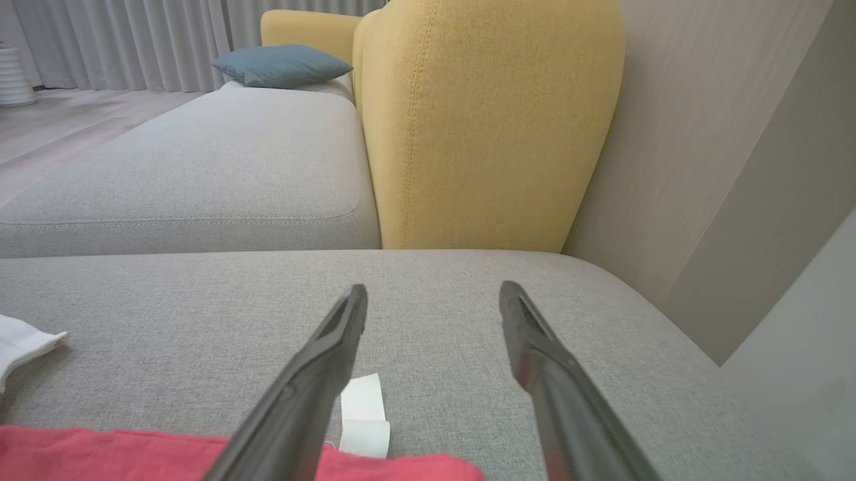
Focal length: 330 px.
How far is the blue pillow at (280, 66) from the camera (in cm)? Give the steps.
Actual size ≈ 54.0 cm
Opposite edges: (219, 70), (346, 63)
Size in the image = √((346 − 219)² + (70 − 63)²) = 127 px
Depth = focal length × actual size / size in the image = 330 × 54.0 / 127 = 140.3 cm
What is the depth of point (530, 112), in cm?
40.6
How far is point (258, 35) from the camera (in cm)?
283.0
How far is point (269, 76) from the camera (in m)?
1.30
